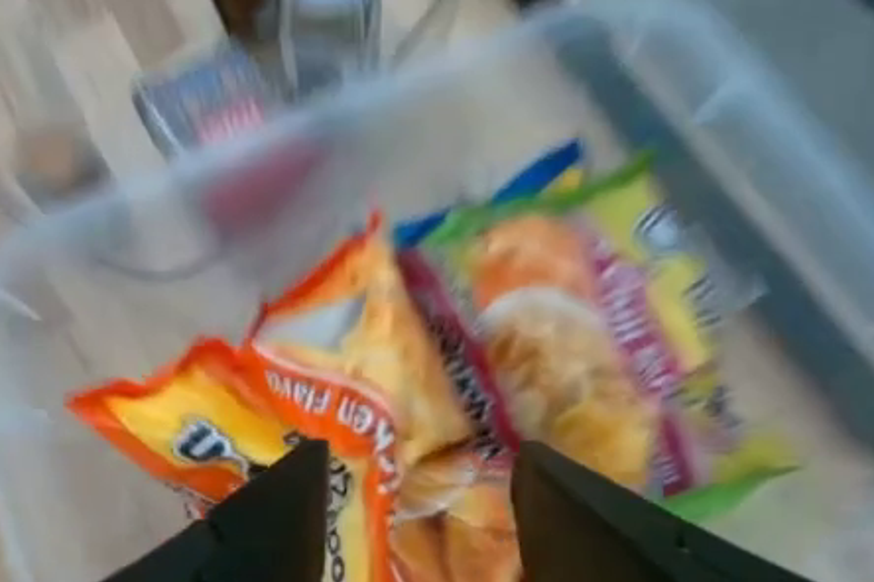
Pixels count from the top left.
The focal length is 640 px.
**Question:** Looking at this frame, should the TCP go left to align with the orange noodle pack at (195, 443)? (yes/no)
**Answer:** Yes

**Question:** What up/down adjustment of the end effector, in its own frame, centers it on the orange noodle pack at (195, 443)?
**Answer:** Down 0.022 m

